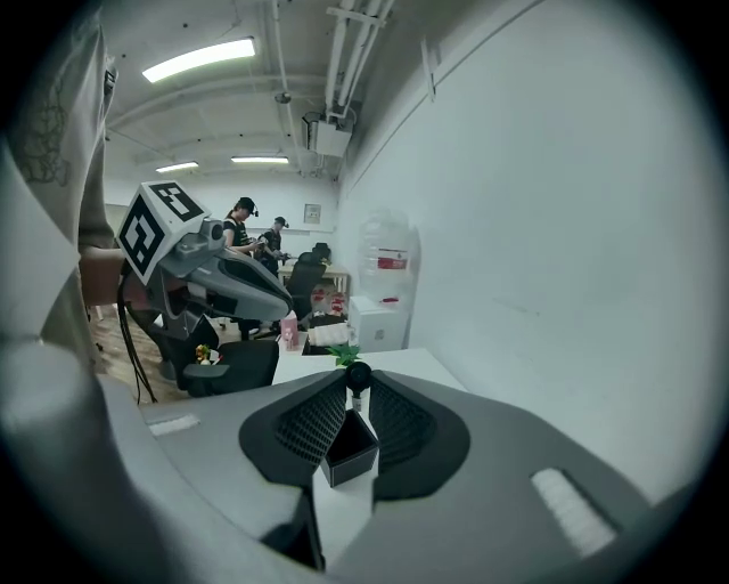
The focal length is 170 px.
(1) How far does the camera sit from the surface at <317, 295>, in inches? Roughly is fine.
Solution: Approximately 79 inches
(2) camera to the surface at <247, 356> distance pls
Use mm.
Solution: Approximately 936 millimetres
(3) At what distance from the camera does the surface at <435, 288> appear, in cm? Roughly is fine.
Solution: Approximately 73 centimetres
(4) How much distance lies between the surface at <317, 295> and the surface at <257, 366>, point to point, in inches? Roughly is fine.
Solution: Approximately 47 inches
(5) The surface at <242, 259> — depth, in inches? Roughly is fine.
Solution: Approximately 7 inches
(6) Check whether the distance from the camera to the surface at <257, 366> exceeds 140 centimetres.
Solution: No
